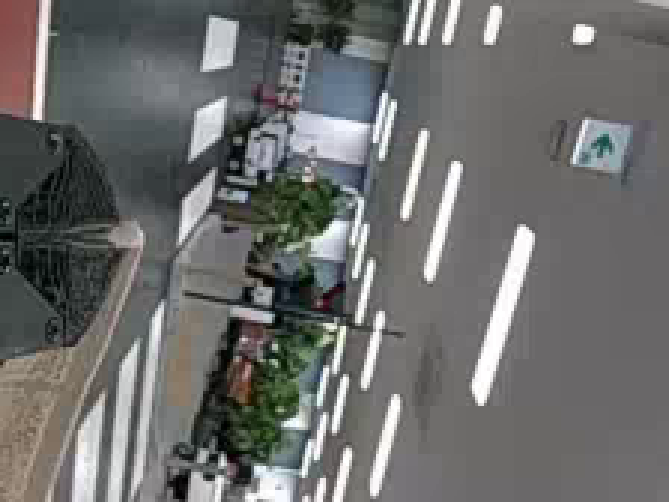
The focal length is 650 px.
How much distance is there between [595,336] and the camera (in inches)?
120.06

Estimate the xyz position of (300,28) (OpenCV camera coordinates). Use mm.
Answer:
(-771, -4985, 14362)

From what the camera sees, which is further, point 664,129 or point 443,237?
point 443,237

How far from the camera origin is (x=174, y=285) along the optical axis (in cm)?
688.1

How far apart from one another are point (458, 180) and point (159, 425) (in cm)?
434.9

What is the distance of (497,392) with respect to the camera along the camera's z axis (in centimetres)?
421.6

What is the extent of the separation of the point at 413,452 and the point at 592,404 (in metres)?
3.473

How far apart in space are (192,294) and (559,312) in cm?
452.1

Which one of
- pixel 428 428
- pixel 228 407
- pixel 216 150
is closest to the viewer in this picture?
pixel 428 428

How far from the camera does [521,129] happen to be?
15.441 feet

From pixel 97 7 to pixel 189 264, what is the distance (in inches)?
164.42

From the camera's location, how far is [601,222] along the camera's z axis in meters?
3.181

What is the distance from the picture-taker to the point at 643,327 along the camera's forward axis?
8.663 feet

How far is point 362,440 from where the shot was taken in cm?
904.9

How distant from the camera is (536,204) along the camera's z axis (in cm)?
411.5

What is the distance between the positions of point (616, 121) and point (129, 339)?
4.107 m

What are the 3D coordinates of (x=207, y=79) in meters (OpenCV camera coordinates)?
(-1.341, -1.815, 6.789)

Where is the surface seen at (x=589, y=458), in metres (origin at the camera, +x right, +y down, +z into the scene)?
(1.138, 0.926, 2.892)

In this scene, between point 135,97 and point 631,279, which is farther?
point 135,97

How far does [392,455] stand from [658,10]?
5946 mm

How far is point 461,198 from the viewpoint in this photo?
610.6cm

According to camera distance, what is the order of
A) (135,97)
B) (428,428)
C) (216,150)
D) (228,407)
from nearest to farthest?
1. (135,97)
2. (428,428)
3. (216,150)
4. (228,407)

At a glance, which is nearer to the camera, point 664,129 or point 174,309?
point 664,129
